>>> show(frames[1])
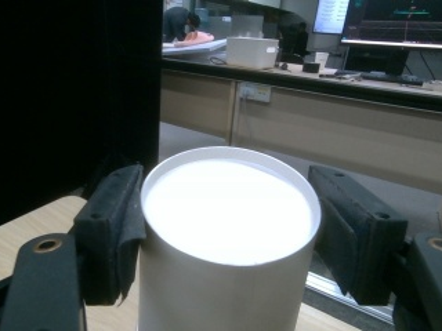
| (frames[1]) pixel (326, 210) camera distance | 9 cm |
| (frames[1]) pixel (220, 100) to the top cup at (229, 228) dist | 165 cm |
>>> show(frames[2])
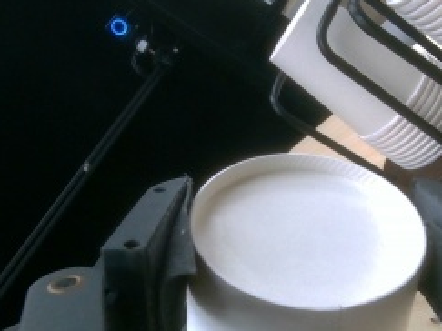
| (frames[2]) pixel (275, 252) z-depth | 8 cm |
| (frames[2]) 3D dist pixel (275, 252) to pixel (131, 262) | 3 cm |
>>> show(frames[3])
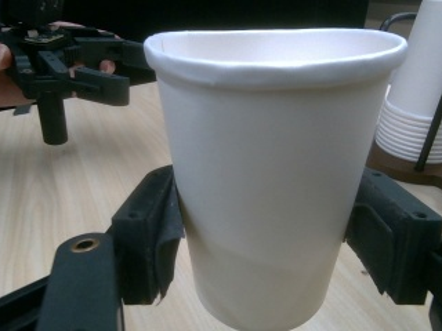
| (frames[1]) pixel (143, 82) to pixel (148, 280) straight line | 127 cm |
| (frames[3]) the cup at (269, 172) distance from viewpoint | 6 cm |
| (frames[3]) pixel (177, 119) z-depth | 6 cm |
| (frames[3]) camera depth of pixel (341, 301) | 17 cm |
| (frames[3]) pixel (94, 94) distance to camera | 24 cm |
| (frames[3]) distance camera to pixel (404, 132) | 26 cm |
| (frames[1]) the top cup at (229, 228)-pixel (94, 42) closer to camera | the top cup at (229, 228) |
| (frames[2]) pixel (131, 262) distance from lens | 7 cm |
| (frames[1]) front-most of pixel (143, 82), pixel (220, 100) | pixel (143, 82) |
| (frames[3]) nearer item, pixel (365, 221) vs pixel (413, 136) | pixel (365, 221) |
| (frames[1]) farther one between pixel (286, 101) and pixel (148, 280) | pixel (286, 101) |
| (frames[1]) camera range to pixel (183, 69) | 119 cm |
